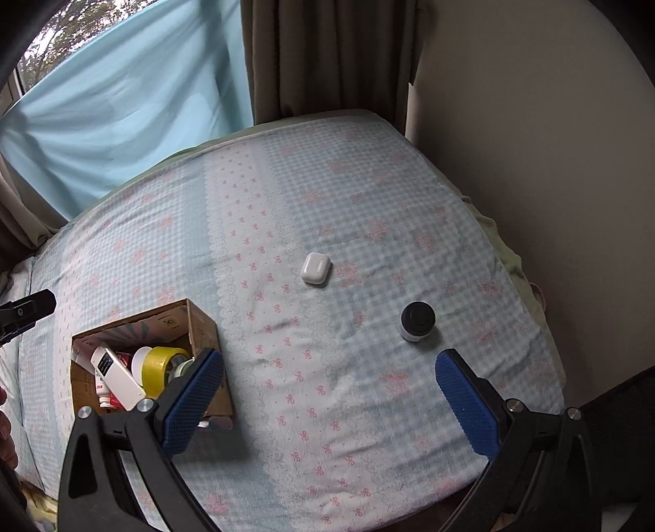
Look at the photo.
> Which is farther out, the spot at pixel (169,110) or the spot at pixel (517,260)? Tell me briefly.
The spot at pixel (169,110), by depth.
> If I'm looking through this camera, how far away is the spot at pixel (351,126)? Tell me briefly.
Roughly 67.3cm from the viewpoint.
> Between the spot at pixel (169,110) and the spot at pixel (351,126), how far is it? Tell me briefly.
Somewhere around 70.9cm.
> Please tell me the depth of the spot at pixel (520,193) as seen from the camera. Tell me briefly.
50.9cm, roughly.
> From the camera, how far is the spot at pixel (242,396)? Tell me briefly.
32.9cm.
